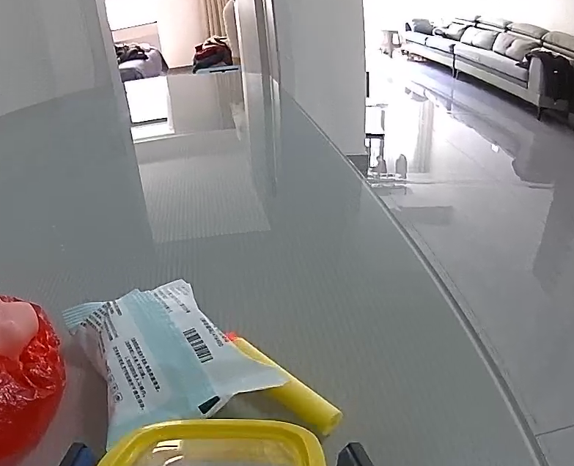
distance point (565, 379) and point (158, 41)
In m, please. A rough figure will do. 5.6 meters
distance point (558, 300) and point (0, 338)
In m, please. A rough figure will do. 1.8 meters
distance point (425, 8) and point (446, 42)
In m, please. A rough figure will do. 1.1 meters
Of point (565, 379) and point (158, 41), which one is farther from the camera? point (158, 41)
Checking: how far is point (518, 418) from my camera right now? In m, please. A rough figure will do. 0.2 meters
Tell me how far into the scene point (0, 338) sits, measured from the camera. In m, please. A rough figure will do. 0.2 meters
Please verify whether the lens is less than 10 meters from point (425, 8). yes
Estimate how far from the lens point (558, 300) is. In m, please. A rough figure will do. 1.5 meters
